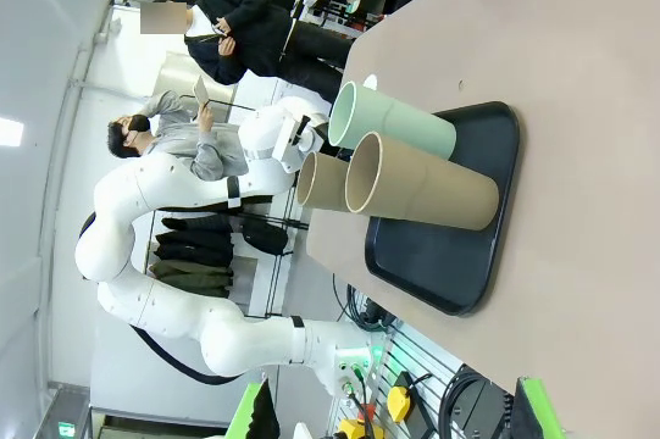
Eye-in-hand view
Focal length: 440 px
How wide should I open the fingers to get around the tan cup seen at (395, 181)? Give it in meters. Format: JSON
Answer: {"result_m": 0.072}
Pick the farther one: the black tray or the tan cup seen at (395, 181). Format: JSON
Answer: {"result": "black tray"}
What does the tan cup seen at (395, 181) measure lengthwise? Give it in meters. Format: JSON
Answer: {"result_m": 0.172}
